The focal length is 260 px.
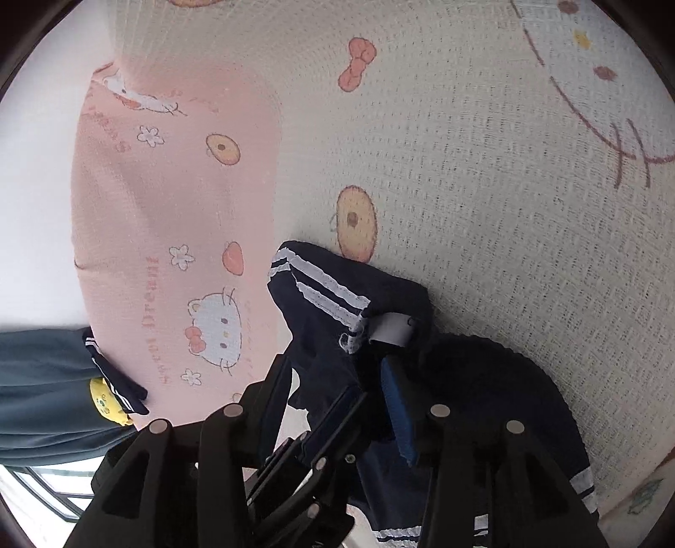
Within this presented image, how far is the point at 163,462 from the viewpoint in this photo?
52 mm

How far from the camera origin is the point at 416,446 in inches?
2.40

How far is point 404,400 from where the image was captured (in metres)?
0.082

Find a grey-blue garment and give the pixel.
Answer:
(39, 392)

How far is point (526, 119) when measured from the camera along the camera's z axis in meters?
0.081

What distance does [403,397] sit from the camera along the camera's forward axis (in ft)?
0.275

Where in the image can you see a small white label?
(390, 328)
